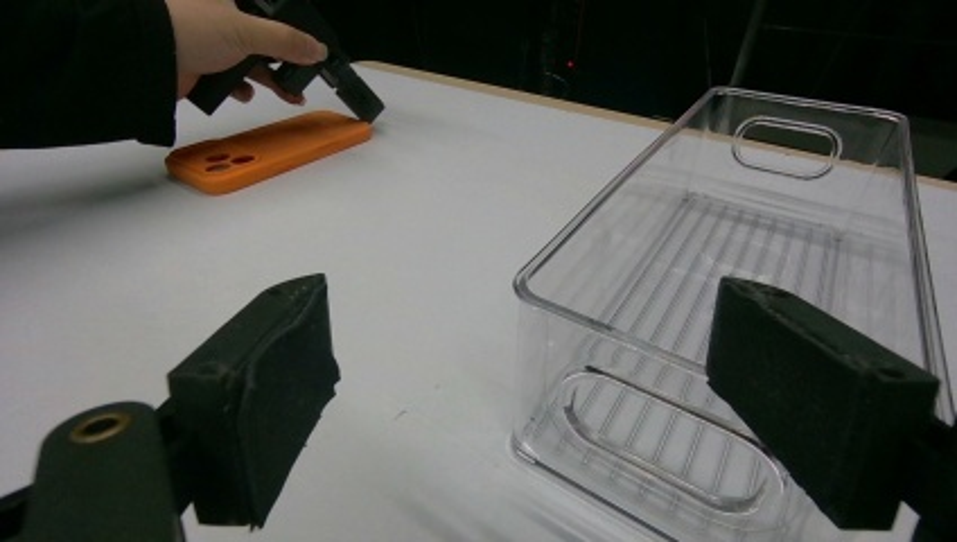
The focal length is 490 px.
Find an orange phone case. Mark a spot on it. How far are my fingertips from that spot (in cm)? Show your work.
Where the fingertips would meet: at (516, 299), depth ≈ 11.2 cm
Orange phone case: at (224, 163), depth ≈ 35.0 cm
Forward = object depth − fingertip depth = 35.0 − 11.2 = 23.8 cm
Right of the fingertips ≈ -19.0 cm
Down from the fingertips ≈ -8.3 cm
Total distance = √(forward² + right² + down²) = √(23.8² + (-19.0)² + (-8.3)²) = 31.6 cm
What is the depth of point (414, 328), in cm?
23.0
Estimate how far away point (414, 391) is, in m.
0.198
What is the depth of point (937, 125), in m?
1.331
